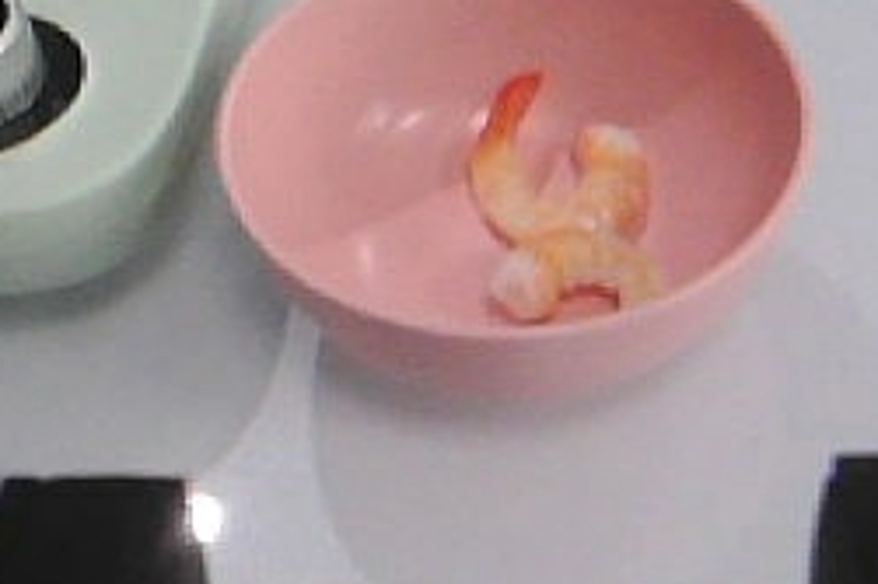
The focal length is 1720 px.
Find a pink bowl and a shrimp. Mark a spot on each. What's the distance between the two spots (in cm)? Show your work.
Pink bowl: at (351, 110), depth ≈ 42.2 cm
Shrimp: at (561, 264), depth ≈ 40.2 cm
Difference across the image ≈ 6.2 cm
Depth difference = 42.2 - 40.2 = 2.0 cm
Distance = √(difference across the image² + depth difference²) = √(6.2² + 2.0²) = 6.5 cm
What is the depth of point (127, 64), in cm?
40.2
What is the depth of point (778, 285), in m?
0.42
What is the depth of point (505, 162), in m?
0.42
